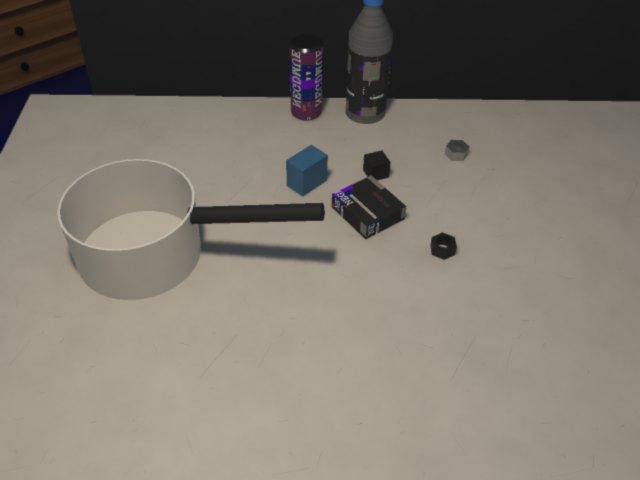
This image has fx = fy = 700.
> What depth does the camera see the can at pixel (306, 76) at?
Its depth is about 110.8 centimetres.
> Range to the nut at pixel (457, 150)?
Depth: 109.6 centimetres.
> From this vantage point, how far off is the box at pixel (368, 207)?
I'd estimate 98.8 centimetres.
